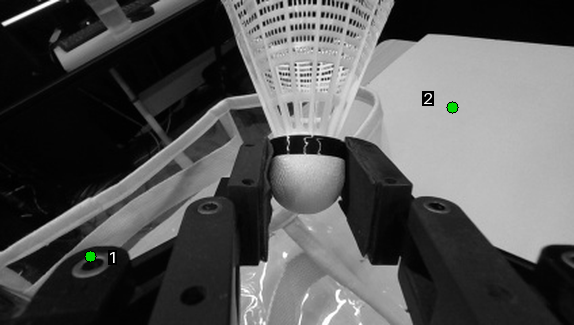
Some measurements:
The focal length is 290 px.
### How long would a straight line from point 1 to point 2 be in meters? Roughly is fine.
around 0.48 m

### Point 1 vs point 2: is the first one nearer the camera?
yes

